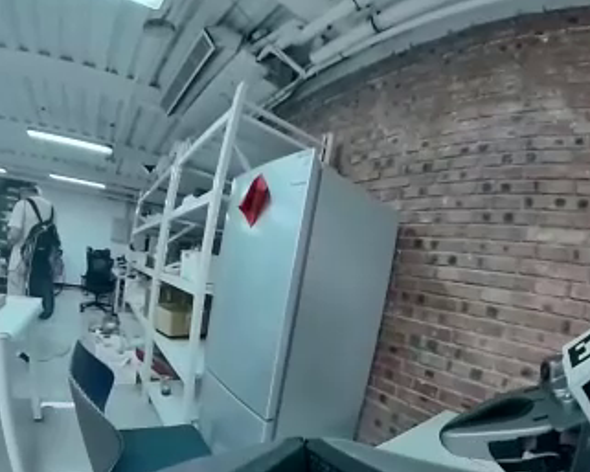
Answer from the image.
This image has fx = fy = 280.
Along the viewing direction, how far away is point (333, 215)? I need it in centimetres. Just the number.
89.3
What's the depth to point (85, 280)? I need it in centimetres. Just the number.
391.5
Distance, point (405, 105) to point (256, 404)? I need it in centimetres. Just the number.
150.7
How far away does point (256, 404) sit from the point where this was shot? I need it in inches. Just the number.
29.4
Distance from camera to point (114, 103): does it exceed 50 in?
yes
